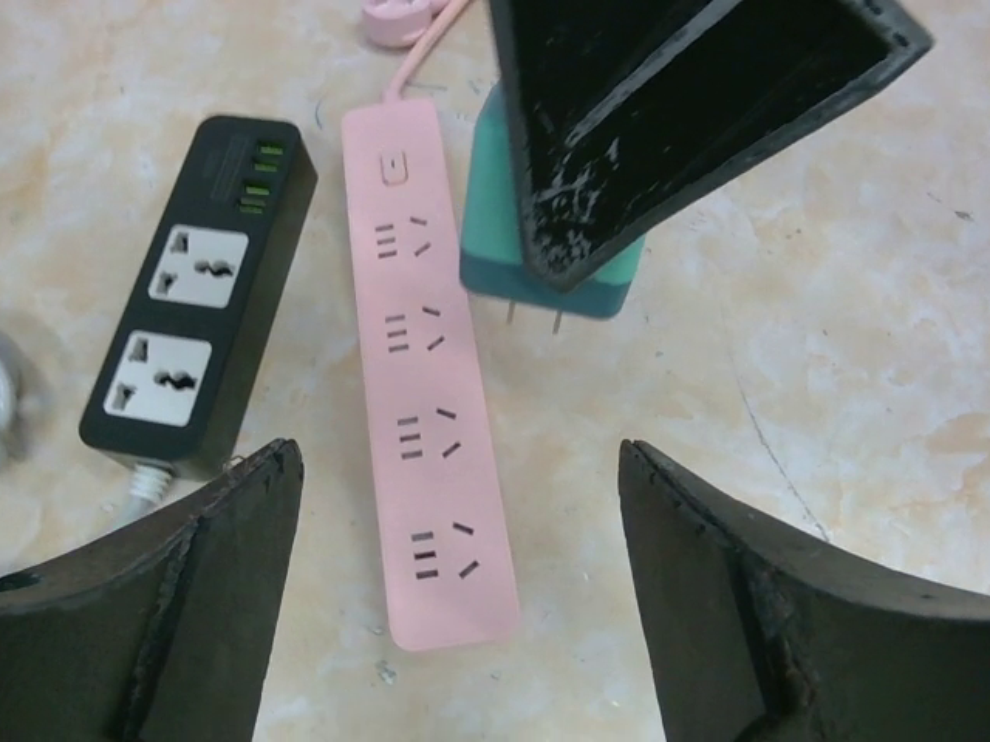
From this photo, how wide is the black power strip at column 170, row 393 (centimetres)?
Around 5.6 centimetres

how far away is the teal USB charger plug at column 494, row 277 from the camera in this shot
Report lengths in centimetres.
Around 15.8 centimetres

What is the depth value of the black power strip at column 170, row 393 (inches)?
Around 9.9 inches

